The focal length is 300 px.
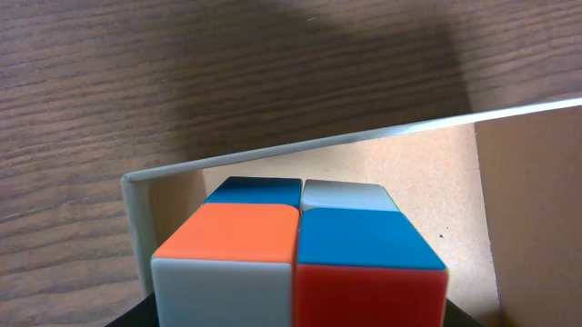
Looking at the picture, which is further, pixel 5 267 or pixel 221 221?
pixel 5 267

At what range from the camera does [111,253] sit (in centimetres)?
17.0

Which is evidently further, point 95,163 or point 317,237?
point 95,163

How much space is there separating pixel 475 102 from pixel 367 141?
0.081 metres

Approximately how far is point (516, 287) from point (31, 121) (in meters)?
0.295

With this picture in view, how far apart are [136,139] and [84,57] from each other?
0.054 m

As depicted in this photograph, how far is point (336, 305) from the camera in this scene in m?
0.054

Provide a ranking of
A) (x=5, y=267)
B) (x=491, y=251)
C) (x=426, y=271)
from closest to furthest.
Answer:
(x=426, y=271) < (x=5, y=267) < (x=491, y=251)

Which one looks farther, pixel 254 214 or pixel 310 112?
pixel 310 112

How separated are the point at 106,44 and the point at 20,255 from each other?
128 millimetres

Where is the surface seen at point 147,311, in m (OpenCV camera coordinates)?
(-0.031, 0.031, 0.062)

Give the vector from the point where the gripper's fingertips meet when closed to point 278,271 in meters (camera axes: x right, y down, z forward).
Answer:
(-0.002, -0.014, -0.042)

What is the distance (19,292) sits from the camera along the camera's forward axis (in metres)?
0.164

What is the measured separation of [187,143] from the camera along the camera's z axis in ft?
0.570

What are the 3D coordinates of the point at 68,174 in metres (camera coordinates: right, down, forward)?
(-0.128, 0.006, 0.166)

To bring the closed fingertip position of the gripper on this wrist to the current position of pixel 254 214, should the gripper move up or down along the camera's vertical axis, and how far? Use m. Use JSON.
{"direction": "up", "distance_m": 0.022}

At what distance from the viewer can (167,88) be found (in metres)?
0.172

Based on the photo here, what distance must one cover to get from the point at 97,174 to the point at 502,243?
243 mm

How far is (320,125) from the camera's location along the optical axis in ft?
0.603

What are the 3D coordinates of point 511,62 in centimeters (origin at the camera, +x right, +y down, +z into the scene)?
(15.0, -7.0, 20.0)

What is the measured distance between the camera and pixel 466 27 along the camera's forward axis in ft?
0.640

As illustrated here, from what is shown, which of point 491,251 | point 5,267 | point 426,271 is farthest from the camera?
point 491,251

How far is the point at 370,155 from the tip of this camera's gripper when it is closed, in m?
0.112

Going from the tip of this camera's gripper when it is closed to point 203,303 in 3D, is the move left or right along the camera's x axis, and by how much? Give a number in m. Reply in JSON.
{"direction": "left", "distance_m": 0.017}

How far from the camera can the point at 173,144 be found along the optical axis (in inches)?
6.81

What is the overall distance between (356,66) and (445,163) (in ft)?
0.280

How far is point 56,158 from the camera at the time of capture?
165mm
